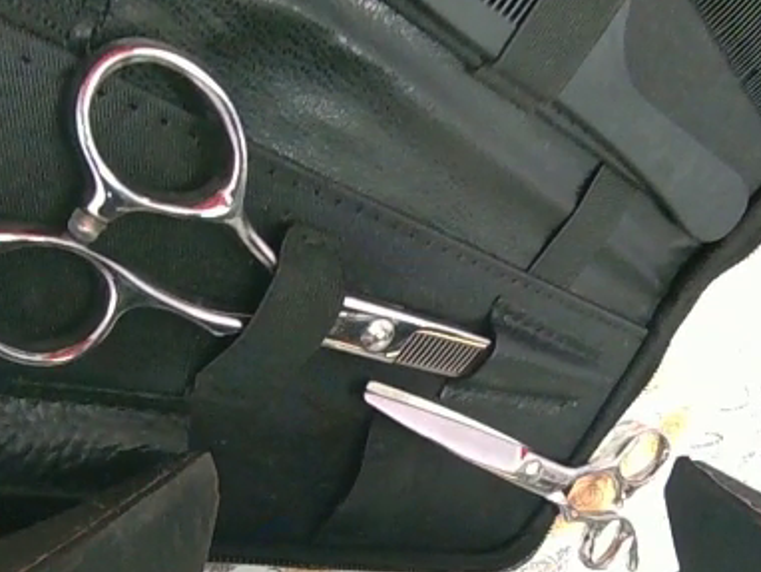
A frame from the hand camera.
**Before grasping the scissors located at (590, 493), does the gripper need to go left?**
Nope.

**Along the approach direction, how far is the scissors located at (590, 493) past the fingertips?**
2.9 inches.

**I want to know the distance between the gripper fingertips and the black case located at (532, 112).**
3.1 inches.

